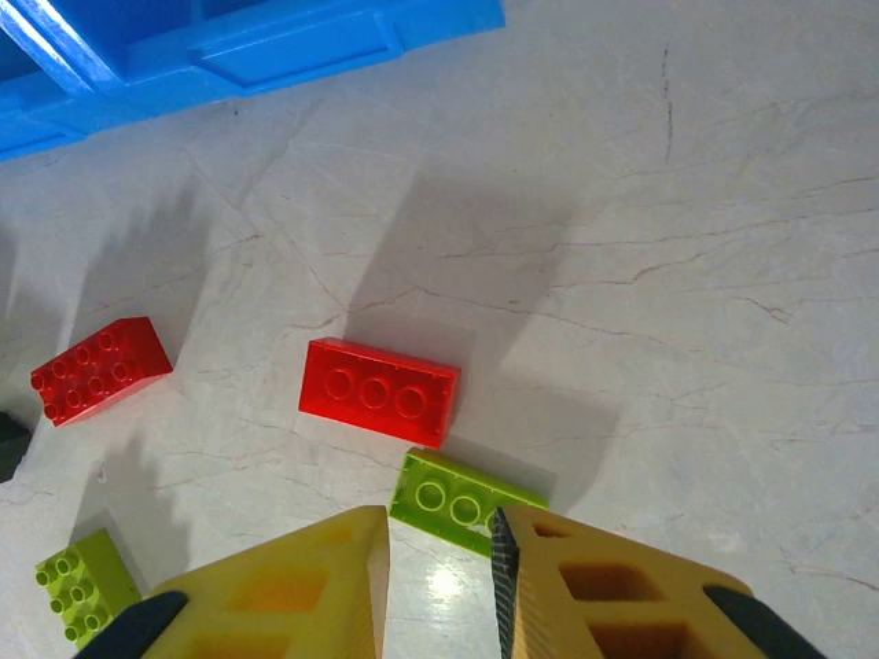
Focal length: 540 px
From the gripper's fingertips, which is farther away: the lime-green lego at (444, 497) or the red lego at (120, 360)?
Answer: red lego
The red lego at (120, 360) is the goal: which vertical direction on screen gets the blue tray at (89, 67) there?
Answer: down
Should the robot move its gripper left or right to get away from the blue tray at (89, 67)?
Answer: right
